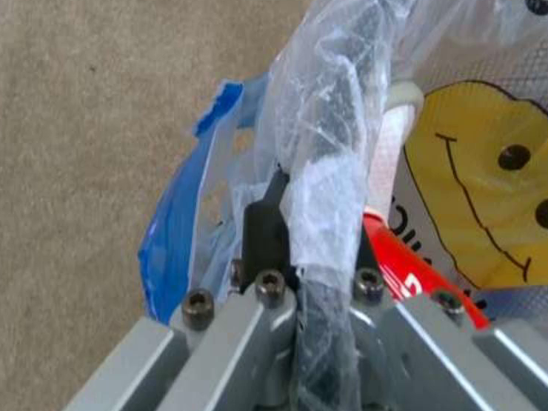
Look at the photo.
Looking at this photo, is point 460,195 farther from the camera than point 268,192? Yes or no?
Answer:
Yes
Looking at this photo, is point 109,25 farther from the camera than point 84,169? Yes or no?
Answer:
Yes
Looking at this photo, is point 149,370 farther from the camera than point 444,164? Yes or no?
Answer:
No
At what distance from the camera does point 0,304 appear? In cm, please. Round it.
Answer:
About 35 cm
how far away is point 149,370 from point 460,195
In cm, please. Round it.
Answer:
About 21 cm
